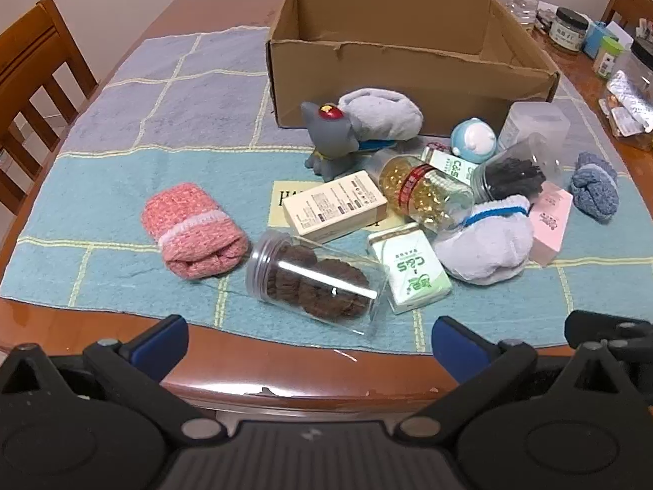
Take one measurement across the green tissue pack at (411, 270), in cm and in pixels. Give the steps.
Real span ~ 6.6 cm
Edges: (394, 228), (426, 305)
Span in pixels = sqrt((426 - 394)**2 + (305 - 228)**2) = 83 px
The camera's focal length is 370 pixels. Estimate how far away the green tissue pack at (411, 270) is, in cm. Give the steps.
Depth = focal length * real span / span in pixels = 370 * 6.6 / 83 = 29.4 cm
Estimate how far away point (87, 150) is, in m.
0.394
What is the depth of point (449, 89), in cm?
32.6
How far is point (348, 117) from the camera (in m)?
0.312
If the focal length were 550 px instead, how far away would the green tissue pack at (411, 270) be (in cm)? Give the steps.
Depth = focal length * real span / span in pixels = 550 * 6.6 / 83 = 43.7 cm
